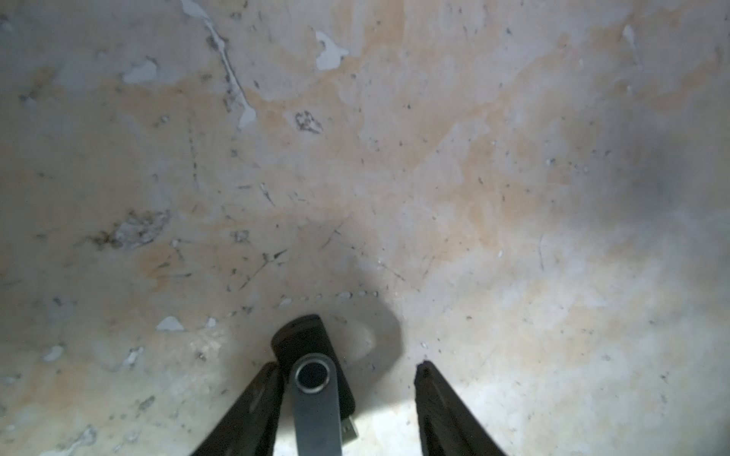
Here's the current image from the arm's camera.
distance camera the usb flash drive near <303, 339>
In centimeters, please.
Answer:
8.9 centimeters
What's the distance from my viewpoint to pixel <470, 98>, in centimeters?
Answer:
10.0 centimeters
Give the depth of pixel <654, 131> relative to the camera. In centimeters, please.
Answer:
12.1 centimeters
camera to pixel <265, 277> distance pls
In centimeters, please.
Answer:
9.1 centimeters
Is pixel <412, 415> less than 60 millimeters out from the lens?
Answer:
Nope
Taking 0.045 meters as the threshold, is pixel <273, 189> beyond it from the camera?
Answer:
Yep
